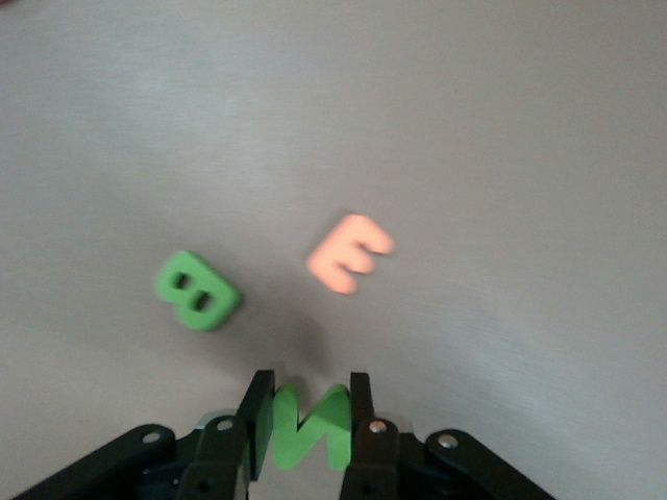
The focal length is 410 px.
spatial distance the green letter at (309,435) to the orange letter at (350,254): 0.073 m
the spot at pixel (418,269) depth estimate: 0.184 m
the spot at pixel (375,309) observed depth: 0.183 m
the green letter at (309,435) observed depth: 0.150 m
estimated depth of the orange letter at (350,254): 0.173 m
